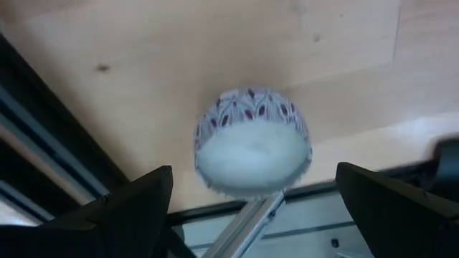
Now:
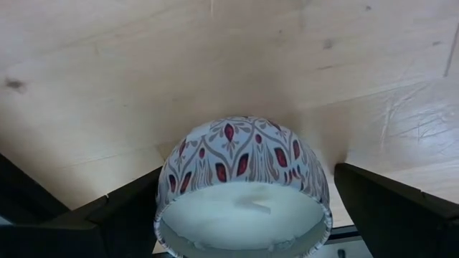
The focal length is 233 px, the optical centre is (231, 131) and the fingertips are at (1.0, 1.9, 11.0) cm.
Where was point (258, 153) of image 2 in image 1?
[270, 105]
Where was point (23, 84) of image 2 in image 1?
[109, 67]
